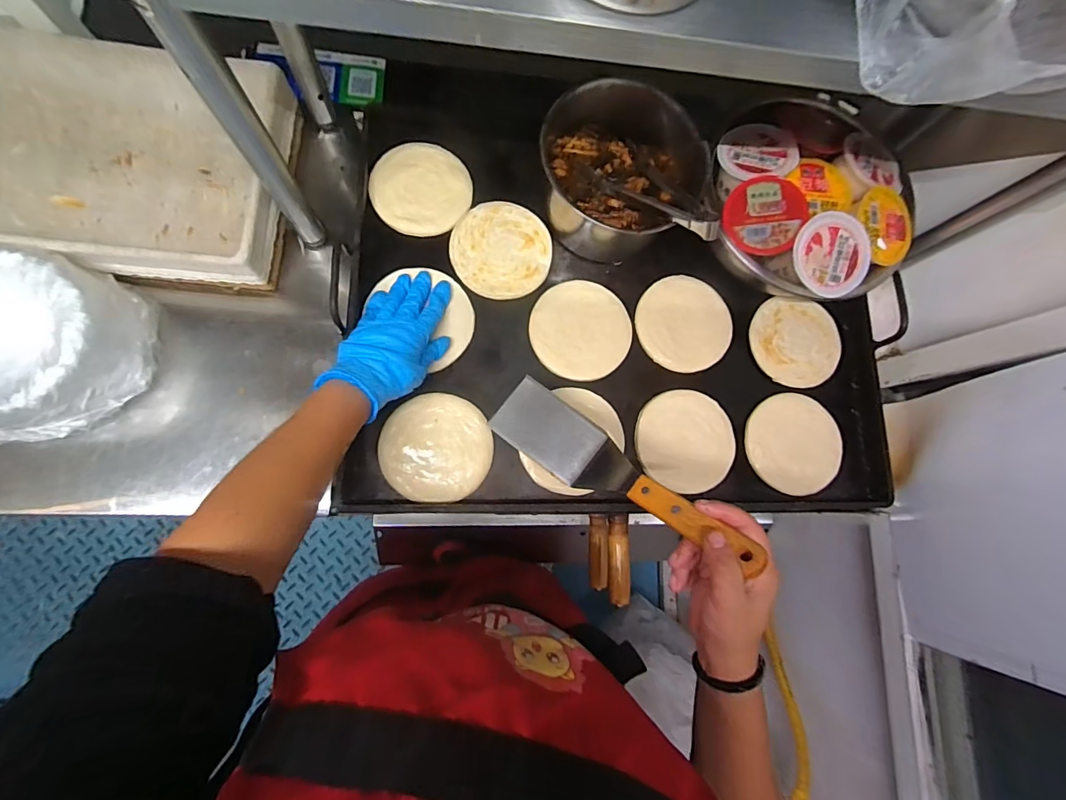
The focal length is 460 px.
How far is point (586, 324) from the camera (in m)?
0.568
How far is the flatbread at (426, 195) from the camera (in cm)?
57.4
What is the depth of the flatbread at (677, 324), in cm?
59.3
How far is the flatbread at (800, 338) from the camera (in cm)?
60.6
